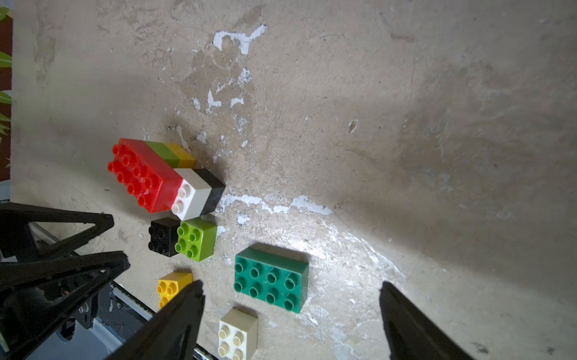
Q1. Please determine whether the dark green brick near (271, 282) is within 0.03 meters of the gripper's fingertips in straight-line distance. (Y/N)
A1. N.

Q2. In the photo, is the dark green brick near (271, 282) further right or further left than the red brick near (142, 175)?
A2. right

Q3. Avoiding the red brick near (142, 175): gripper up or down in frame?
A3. down

